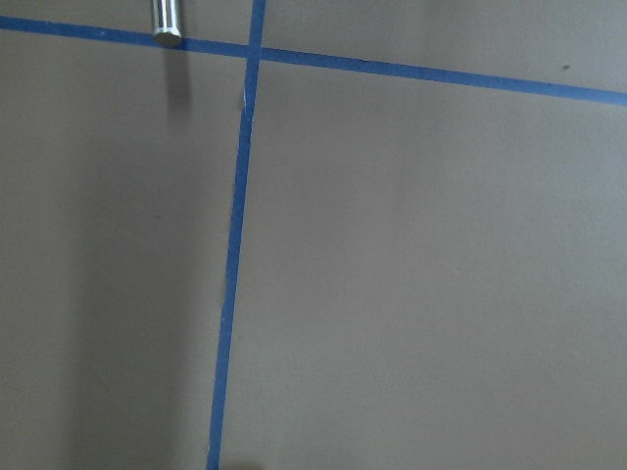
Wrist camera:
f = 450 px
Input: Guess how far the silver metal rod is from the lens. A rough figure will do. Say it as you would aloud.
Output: three hundred three millimetres
